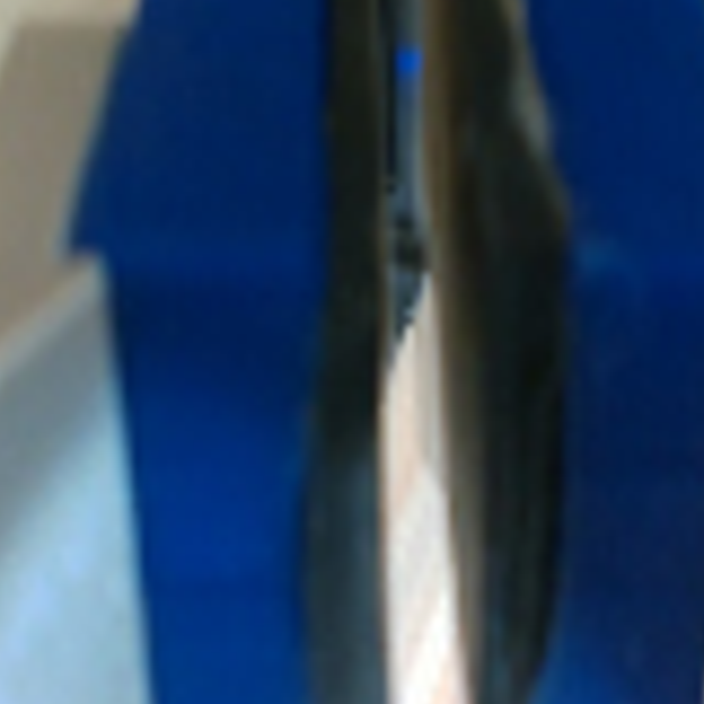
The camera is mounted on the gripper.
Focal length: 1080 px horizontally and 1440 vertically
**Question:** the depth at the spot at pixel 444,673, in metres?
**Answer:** 0.509 metres

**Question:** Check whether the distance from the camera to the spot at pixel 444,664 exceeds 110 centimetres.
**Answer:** no

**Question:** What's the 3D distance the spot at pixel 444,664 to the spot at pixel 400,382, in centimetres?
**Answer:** 18.9 centimetres

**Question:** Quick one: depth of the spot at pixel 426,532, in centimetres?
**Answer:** 42.3 centimetres

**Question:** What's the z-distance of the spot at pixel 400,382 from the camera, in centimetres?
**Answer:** 34.5 centimetres

